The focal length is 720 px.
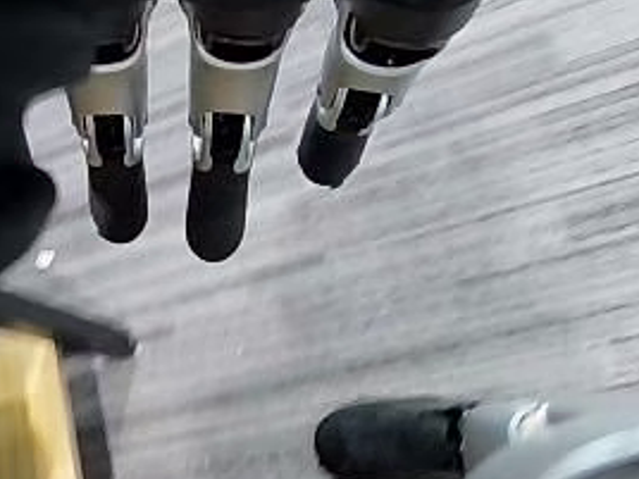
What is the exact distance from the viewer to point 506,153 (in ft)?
1.88

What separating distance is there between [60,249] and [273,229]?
0.650 feet

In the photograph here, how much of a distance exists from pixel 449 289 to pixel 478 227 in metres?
0.05

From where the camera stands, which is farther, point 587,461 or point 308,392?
point 308,392

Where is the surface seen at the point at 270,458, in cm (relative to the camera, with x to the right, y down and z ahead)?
(-3.8, 16.8, 54.7)

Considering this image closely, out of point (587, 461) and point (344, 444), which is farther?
point (344, 444)

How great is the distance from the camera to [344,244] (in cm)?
57.6

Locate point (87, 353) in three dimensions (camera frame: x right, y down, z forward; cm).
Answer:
(-18.3, 9.0, 54.2)

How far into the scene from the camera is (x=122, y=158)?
0.478 feet

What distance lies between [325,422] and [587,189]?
24.8 cm

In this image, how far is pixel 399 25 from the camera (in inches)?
4.40

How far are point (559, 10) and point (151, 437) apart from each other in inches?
17.86

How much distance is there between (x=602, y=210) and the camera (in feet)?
1.81

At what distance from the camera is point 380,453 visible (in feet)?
1.72

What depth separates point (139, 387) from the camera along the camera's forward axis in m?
0.58

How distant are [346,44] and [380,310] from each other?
442 mm

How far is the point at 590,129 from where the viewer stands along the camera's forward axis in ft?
1.86

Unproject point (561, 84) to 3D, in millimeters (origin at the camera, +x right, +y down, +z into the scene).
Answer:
(170, -112, 578)

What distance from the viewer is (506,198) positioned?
1.850 feet

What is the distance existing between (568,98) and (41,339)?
0.42 meters
